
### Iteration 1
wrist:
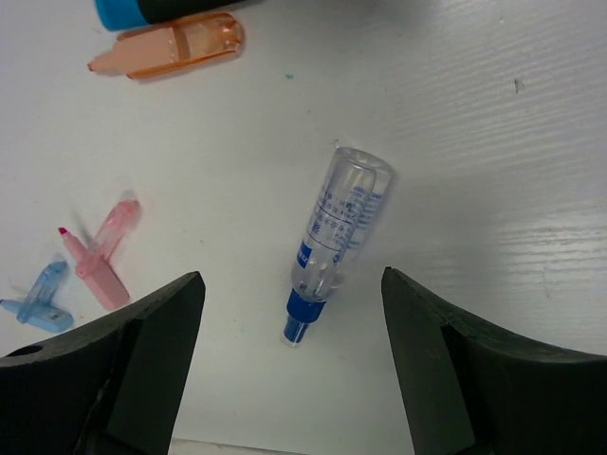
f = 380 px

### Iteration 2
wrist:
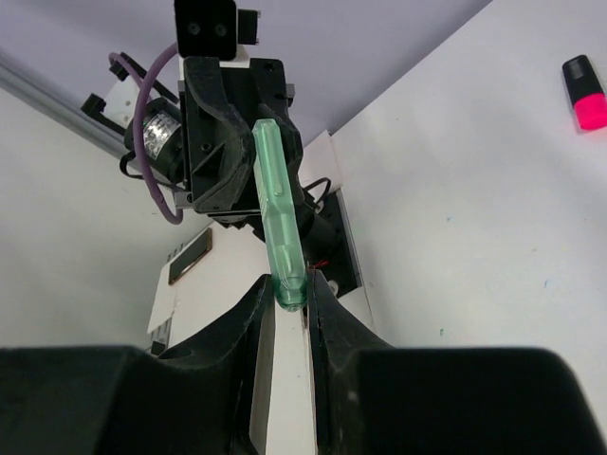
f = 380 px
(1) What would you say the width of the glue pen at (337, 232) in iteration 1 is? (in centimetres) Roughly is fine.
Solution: 3cm
